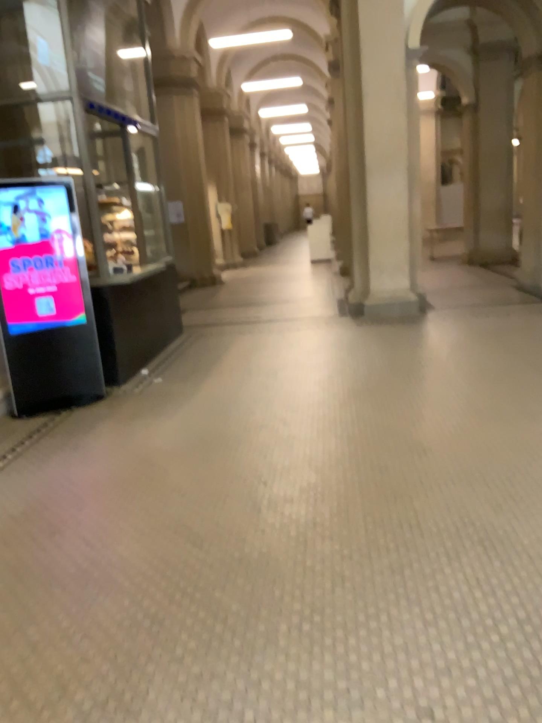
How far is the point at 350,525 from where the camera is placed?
9.16 ft

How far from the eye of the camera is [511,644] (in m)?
1.98

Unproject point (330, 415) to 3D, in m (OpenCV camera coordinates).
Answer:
(0.41, 0.39, 4.26)

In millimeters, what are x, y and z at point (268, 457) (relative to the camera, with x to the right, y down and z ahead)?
(-24, 593, 3648)

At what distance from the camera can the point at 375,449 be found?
3.62m

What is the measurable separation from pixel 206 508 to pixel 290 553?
2.08 feet

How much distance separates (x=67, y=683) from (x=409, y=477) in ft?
6.31

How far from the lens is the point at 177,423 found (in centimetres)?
436

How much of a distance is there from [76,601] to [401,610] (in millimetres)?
1259

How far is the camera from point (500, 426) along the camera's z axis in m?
3.85

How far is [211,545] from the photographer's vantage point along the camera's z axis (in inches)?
108

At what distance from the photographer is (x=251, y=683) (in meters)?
1.90

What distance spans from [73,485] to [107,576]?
3.44ft

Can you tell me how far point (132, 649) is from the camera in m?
2.10

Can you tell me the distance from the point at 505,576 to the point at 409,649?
58 centimetres

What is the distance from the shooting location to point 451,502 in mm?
2912

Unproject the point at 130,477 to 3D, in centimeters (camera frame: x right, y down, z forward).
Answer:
(-83, 69, 353)
